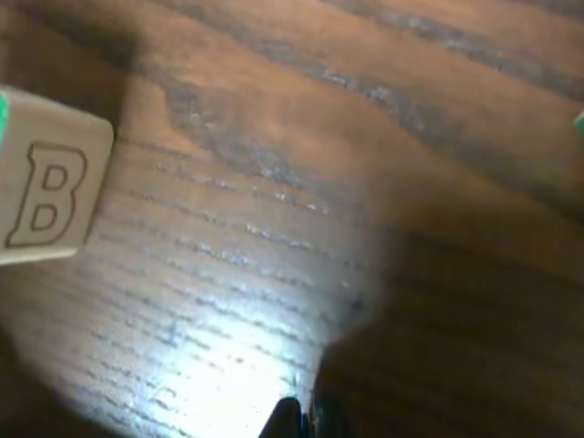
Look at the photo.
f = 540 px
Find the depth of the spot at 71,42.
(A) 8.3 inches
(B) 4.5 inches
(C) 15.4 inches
B
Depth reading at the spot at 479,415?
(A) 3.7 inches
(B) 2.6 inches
A
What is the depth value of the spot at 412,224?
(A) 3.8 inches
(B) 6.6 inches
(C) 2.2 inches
A
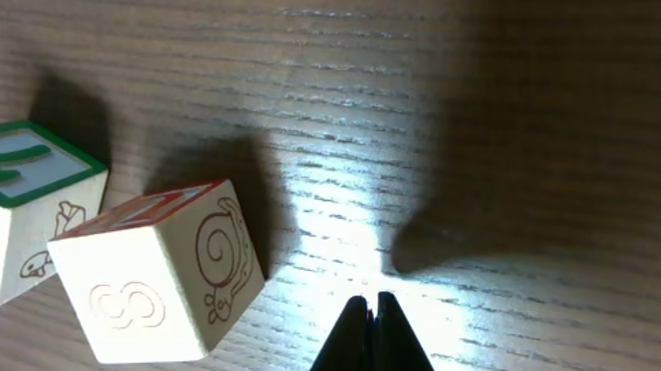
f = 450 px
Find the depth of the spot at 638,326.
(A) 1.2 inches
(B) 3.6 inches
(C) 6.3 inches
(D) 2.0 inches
B
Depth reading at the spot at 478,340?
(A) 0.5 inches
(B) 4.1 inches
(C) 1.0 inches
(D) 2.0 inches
B
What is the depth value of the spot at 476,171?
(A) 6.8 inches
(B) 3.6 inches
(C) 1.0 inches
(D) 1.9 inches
B
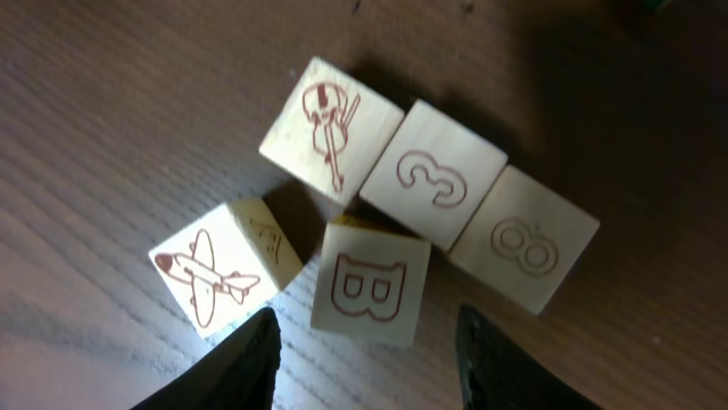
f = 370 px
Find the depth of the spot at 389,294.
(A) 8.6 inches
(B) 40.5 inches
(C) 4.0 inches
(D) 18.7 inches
C
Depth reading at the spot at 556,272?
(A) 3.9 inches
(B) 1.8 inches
A
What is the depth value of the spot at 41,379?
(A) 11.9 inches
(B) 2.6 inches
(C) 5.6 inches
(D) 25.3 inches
C
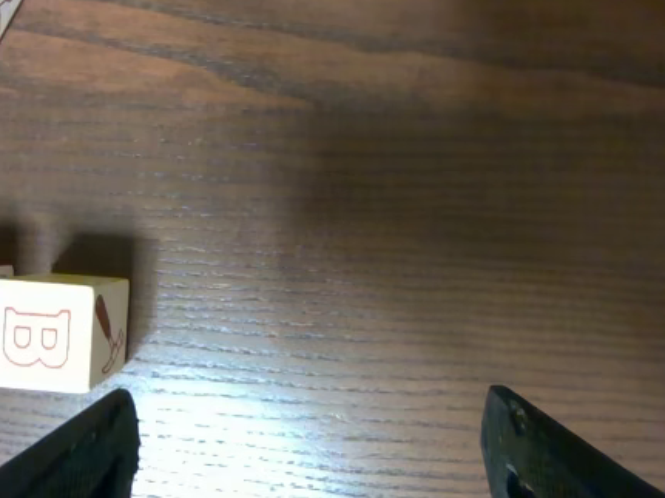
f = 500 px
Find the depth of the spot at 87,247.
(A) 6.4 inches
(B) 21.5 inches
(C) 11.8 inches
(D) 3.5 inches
A
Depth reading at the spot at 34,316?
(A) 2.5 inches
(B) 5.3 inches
B
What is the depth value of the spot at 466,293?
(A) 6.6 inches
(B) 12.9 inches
A
